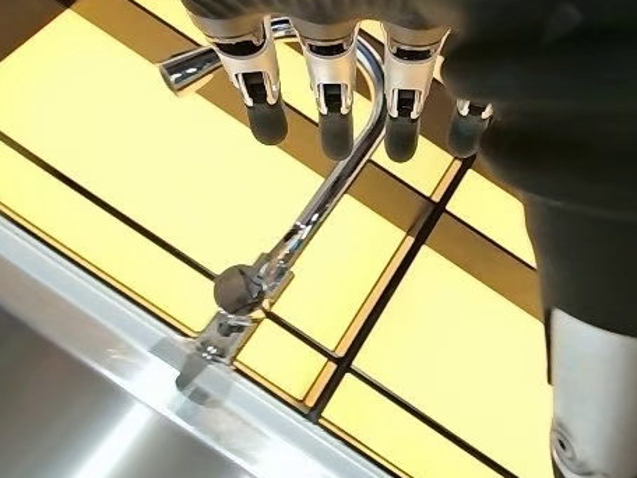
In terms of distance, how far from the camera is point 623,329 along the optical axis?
64 mm

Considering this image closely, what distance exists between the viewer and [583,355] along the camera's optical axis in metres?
0.071

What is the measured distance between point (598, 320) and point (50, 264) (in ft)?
1.648

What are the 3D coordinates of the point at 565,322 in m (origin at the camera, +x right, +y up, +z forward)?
(0.042, -0.014, 0.071)

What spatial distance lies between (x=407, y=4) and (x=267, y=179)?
0.751 m

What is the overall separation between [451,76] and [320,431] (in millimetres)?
454

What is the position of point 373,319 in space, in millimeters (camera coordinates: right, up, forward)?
(97, -140, 752)

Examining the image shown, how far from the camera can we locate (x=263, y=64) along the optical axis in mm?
150

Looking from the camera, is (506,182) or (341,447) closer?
(506,182)

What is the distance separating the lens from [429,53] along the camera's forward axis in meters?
0.148

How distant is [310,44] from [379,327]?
64.4 centimetres

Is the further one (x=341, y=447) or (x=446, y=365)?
(x=446, y=365)

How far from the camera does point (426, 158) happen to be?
0.815 m

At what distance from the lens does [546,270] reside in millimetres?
70

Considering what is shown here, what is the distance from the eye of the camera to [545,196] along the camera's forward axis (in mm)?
60

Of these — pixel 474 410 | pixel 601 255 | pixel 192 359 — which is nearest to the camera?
pixel 601 255

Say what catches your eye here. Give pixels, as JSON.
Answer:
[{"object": "tap", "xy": [308, 207]}]

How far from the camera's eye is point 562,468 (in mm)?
87
